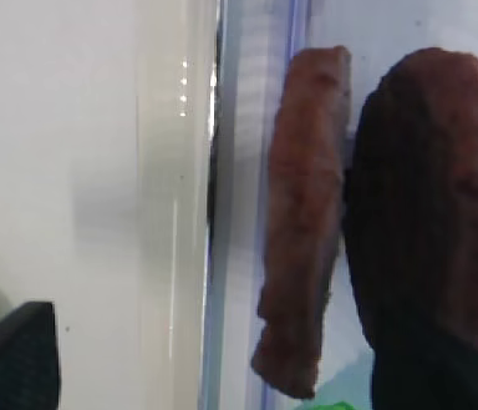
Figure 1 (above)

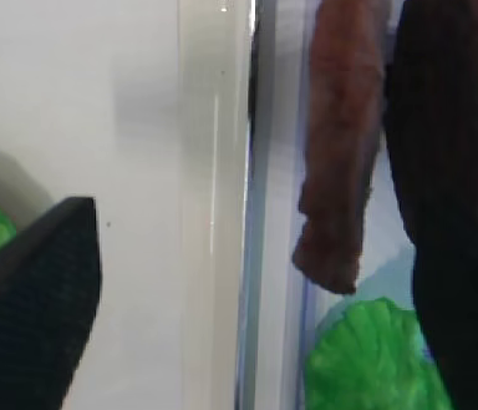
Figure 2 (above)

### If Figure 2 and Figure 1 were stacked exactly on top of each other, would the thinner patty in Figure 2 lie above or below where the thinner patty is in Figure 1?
above

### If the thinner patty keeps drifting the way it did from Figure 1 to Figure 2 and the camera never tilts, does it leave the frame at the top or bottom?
top

